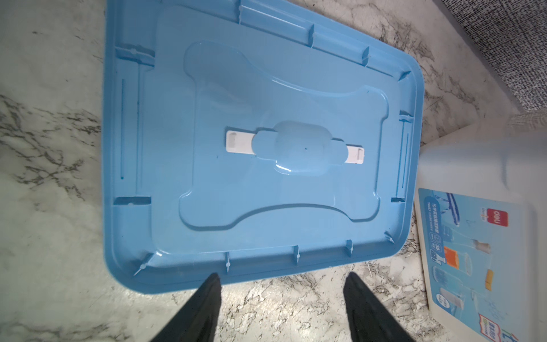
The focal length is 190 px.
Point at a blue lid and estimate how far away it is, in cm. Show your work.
Position in the image: (263, 119)
Edge pixels: (102, 146), (419, 146)
Size in the image = 419 - 102 = 317 px
Real size ~ 34.2 cm
Distance = focal length * real size / size in the image = 190 * 34.2 / 317 = 20.5 cm
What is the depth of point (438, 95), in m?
0.294
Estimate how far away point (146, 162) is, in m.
0.156
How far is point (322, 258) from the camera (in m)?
0.227
